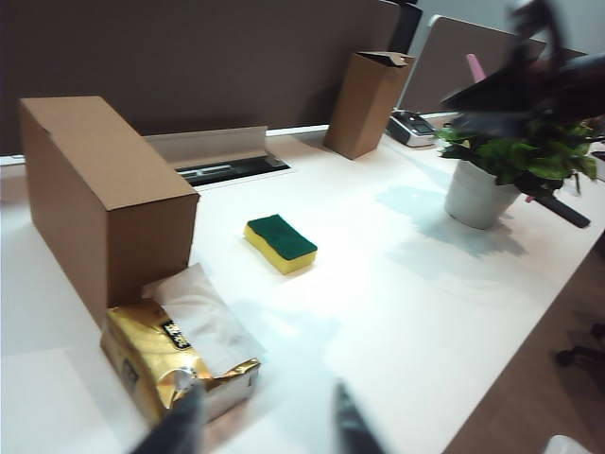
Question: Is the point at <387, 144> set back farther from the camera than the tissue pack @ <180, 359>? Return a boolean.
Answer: True

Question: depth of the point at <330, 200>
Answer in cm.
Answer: 87.8 centimetres.

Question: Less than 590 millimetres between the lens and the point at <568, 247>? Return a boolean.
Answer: False

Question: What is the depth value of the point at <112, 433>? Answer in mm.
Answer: 388 millimetres.

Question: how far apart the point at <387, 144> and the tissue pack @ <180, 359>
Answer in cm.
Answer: 102.7 centimetres.

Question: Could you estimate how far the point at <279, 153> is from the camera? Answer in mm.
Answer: 1000 millimetres.

